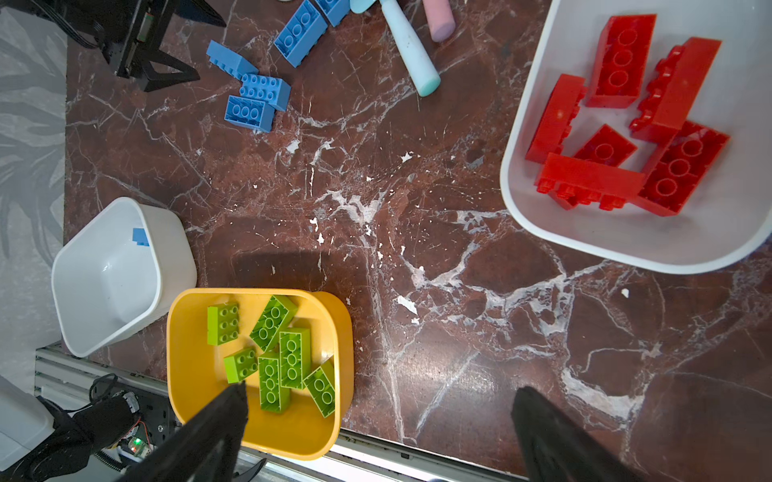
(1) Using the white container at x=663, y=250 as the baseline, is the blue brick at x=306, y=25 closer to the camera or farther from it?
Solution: farther
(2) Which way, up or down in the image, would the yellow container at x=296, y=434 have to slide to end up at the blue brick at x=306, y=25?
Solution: up
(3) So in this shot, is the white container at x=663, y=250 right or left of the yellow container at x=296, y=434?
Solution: right
